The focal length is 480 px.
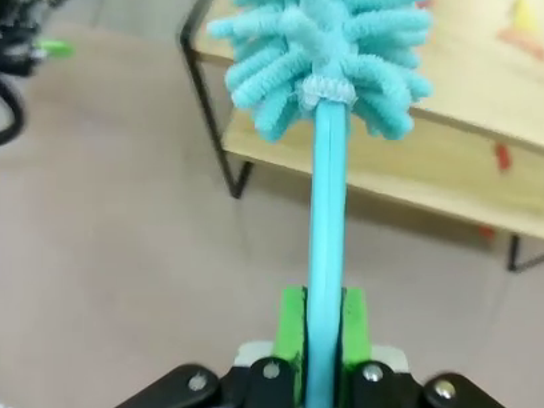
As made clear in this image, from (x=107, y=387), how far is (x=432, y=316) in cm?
43.9

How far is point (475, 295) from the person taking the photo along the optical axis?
60.1 cm

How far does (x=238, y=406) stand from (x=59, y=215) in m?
0.626

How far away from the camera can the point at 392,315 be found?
0.599 metres

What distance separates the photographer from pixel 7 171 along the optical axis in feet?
2.207

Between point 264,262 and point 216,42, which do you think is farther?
point 264,262

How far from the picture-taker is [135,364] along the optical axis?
592 millimetres

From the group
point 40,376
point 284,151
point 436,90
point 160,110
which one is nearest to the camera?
point 436,90

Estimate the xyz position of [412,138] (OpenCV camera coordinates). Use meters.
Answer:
(0.150, -0.069, 0.493)

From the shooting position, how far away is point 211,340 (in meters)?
0.599

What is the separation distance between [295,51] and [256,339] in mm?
516

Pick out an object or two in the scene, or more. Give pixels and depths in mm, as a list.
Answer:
- teal fluffy duster [324, 15]: 125 mm

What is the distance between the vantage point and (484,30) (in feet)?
1.057

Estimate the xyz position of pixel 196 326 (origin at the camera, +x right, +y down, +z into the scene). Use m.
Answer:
(-0.098, 0.158, 0.604)

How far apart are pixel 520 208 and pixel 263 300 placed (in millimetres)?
333

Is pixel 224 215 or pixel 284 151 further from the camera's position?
pixel 224 215

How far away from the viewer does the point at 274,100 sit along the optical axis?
137mm

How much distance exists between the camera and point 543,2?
33.2 centimetres
